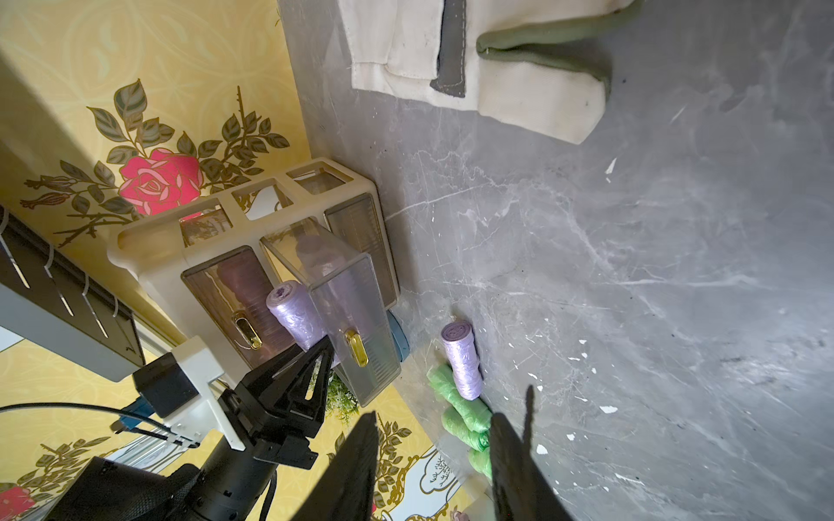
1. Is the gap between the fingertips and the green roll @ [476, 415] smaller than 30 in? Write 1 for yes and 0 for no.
1
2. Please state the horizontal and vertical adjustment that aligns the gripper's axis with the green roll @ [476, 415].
2.7 in right; 10.9 in down
